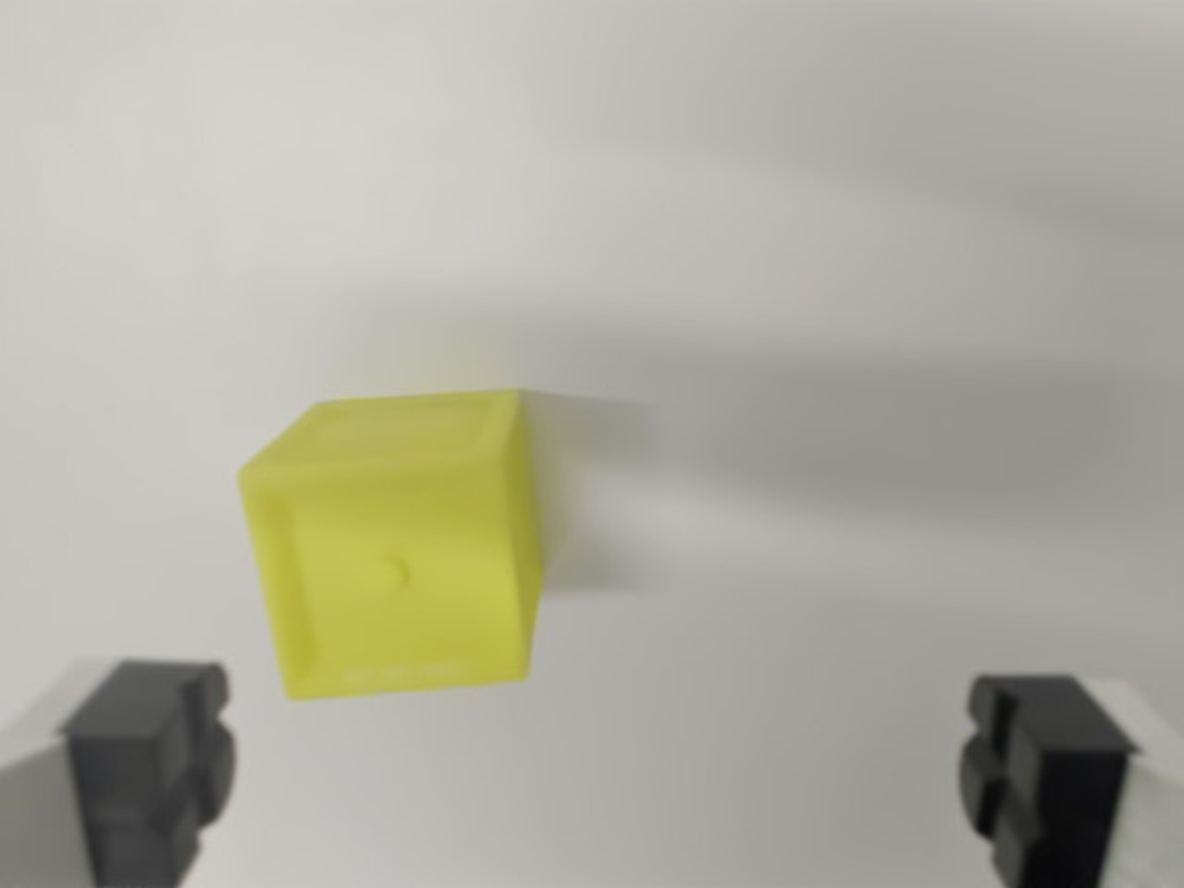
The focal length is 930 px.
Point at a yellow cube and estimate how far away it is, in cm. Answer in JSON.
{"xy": [389, 504], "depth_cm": 19.9}
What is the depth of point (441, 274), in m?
0.233
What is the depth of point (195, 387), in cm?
24.1
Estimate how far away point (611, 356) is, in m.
0.239
